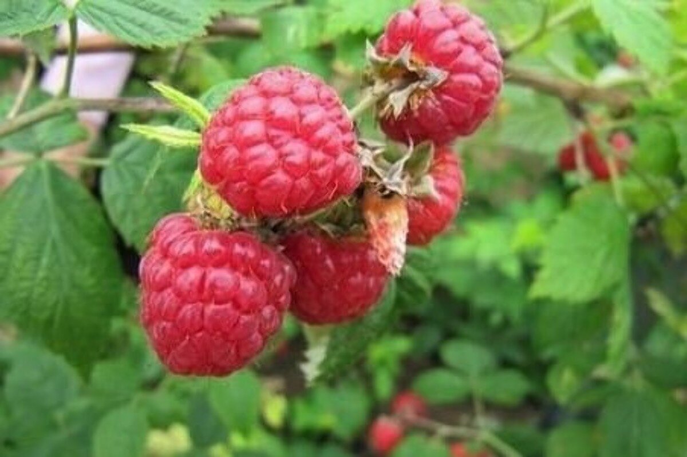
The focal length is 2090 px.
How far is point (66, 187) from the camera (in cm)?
37.8
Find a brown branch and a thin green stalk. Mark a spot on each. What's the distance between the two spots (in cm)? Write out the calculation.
Brown branch: pixel (567, 88), depth ≈ 43.8 cm
Thin green stalk: pixel (70, 58), depth ≈ 33.8 cm
Difference in the image plane ≈ 9.1 cm
Depth difference = 43.8 − 33.8 = 10.0 cm
Distance = √(difference in the image plane² + depth difference²) = √(9.1² + 10.0²) = 13.5 cm
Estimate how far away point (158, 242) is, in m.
0.302
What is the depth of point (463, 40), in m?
0.308
